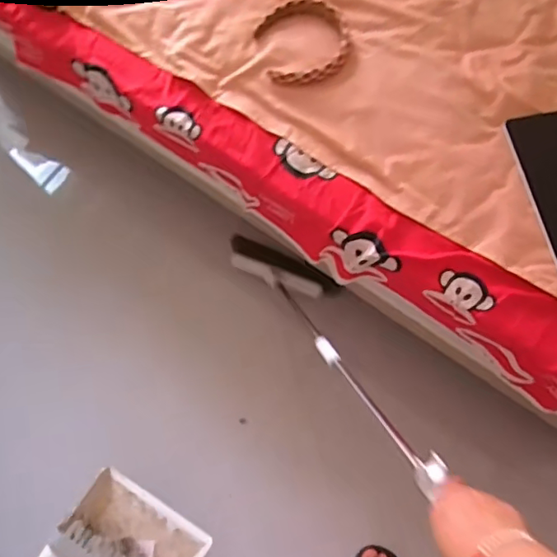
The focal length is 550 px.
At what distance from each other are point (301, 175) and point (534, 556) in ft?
2.069

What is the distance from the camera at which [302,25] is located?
36.90 inches

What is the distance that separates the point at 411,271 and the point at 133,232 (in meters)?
1.584

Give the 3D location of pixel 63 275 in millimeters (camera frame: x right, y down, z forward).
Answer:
(-856, -12, 2183)

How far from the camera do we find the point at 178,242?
216.2 cm

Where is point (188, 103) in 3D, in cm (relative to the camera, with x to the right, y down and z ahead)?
(-15.4, -30.0, 93.8)

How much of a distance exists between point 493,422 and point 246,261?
31.75 inches

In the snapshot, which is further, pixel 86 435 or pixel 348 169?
pixel 86 435

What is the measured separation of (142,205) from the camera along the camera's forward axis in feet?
7.058

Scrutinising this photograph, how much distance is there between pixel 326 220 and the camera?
893mm

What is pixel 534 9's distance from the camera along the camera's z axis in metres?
0.973

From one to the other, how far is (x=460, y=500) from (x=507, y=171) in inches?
22.16

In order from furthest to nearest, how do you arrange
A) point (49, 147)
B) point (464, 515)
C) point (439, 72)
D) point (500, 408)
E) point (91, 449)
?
point (49, 147) > point (91, 449) > point (500, 408) > point (439, 72) > point (464, 515)

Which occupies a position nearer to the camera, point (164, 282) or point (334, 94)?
point (334, 94)

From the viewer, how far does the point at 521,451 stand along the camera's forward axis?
4.681 ft

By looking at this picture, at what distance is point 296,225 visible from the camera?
960mm

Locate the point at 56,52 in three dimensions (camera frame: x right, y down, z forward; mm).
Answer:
(-408, -416, 1012)

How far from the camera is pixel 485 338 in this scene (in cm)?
89.0

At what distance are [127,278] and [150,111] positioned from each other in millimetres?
1403

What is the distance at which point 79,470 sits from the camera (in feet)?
5.816

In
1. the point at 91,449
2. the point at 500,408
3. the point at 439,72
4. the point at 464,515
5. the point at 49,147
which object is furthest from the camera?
the point at 49,147

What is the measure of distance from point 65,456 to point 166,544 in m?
0.831

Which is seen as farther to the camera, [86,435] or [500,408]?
[86,435]
